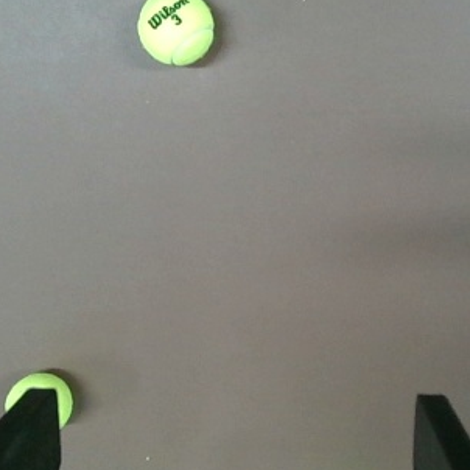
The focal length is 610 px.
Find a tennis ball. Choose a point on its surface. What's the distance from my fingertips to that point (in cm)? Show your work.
Where the fingertips would meet: at (237, 427), depth ≈ 16.4 cm
Tennis ball: at (175, 25), depth ≈ 52.8 cm
Forward = object depth - fingertip depth = 52.8 - 16.4 = 36.4 cm
Right of the fingertips ≈ -7.8 cm
Down from the fingertips ≈ -21.5 cm
Total distance = √(forward² + right² + down²) = √(36.4² + (-7.8)² + (-21.5)²) = 43.0 cm
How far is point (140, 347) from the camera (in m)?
0.659
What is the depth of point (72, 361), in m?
0.664
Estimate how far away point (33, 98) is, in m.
0.604
